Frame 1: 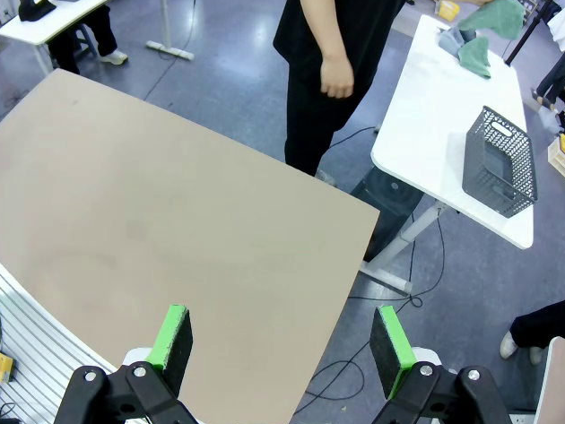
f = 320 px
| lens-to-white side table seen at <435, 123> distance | 3.2ft |
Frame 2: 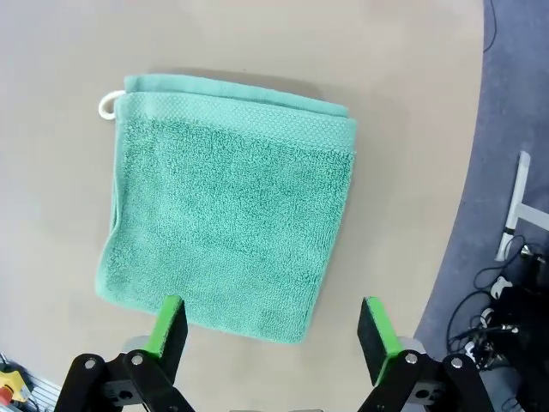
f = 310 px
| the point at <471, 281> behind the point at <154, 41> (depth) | 3.3ft |
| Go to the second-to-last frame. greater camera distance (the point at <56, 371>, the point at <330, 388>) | the point at <330, 388> |
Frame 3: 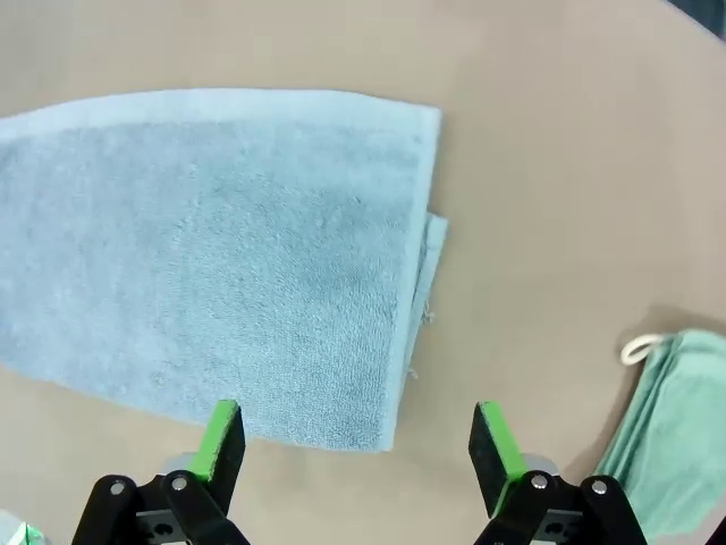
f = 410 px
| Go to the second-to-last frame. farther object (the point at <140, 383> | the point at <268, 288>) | the point at <268, 288> |
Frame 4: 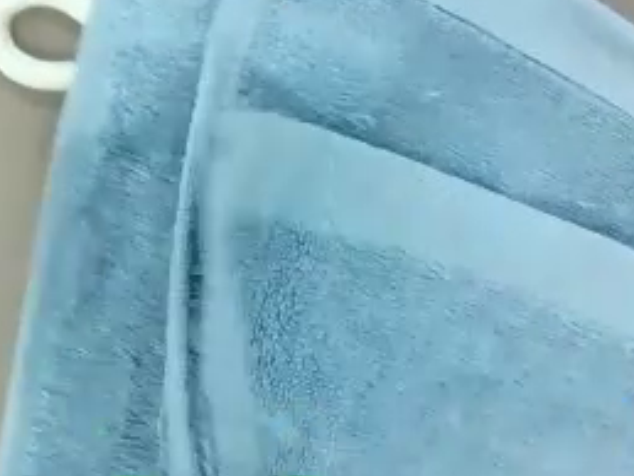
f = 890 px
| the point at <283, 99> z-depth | 0.5ft |
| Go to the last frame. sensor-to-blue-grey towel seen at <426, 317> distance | 0.6ft |
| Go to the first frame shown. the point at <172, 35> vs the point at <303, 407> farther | the point at <172, 35> |
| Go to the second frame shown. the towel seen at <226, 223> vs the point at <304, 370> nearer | the towel seen at <226, 223> |
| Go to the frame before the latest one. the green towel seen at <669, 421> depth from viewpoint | 0.7ft |
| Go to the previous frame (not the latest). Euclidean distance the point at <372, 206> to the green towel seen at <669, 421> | 0.8ft |
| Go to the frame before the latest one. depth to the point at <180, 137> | 0.7ft |
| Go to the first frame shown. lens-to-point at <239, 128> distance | 6.5ft |
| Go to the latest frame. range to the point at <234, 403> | 0.6ft |
